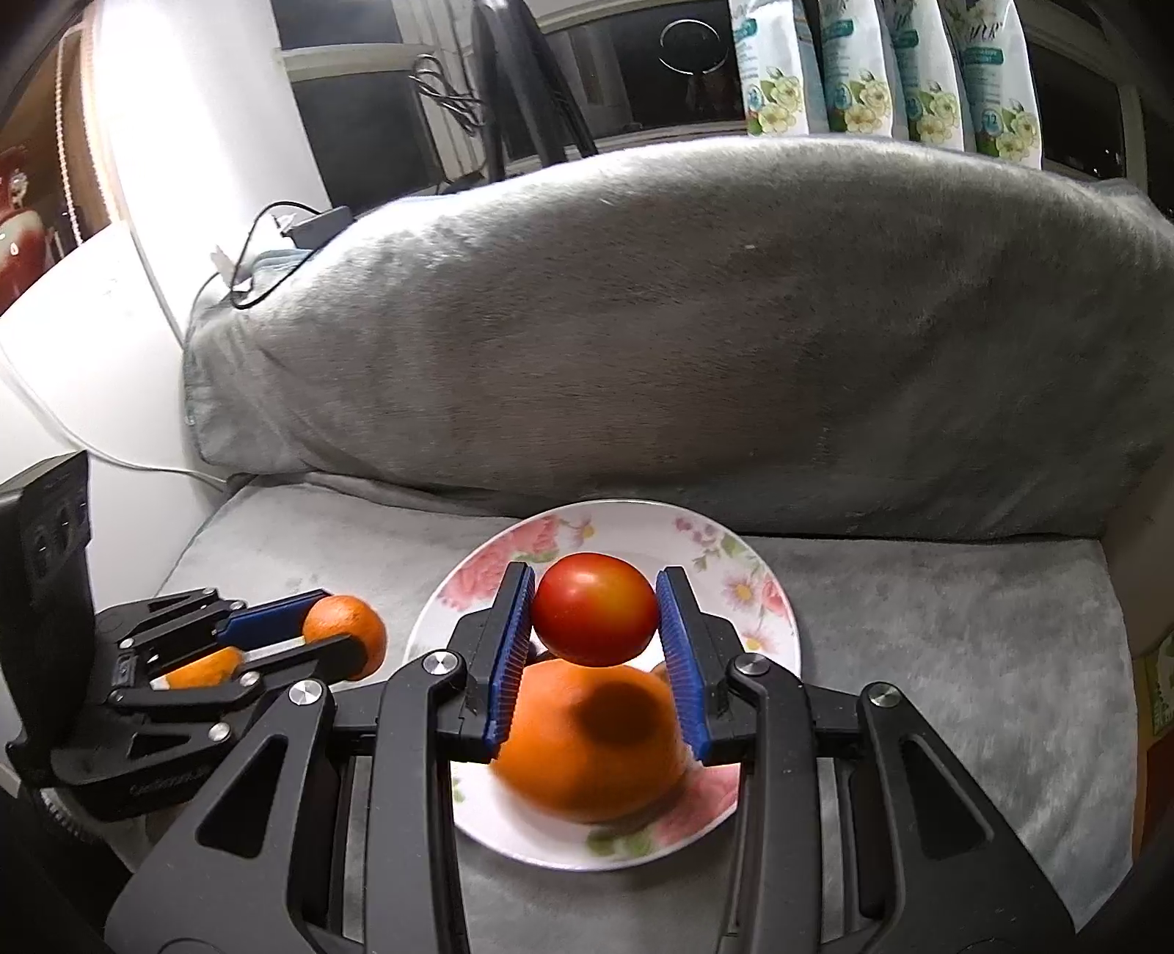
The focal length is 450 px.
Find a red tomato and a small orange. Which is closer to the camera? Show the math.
Red tomato: pixel (596, 614), depth ~ 10.5 cm
Small orange: pixel (336, 614), depth ~ 15.0 cm
Compare the depths: 10.5 < 15.0
Closer to the camera: red tomato
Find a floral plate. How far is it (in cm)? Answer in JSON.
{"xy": [731, 581], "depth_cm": 19.3}
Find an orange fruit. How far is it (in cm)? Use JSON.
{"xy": [593, 746], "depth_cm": 11.8}
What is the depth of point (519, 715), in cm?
13.3
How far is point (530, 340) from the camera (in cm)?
19.2
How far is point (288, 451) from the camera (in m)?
0.38
